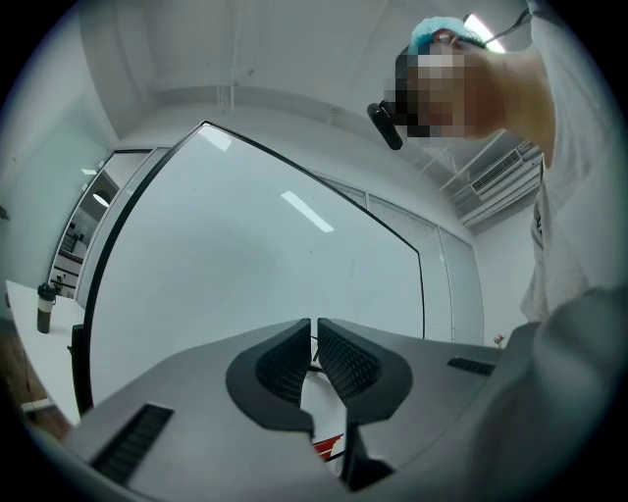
the spot at (300, 118) or the large whiteboard at (245, 255) in front = the large whiteboard at (245, 255)
the spot at (349, 256) or the spot at (449, 225) in front = the spot at (349, 256)
the spot at (309, 273) or the spot at (298, 190) in front = the spot at (309, 273)
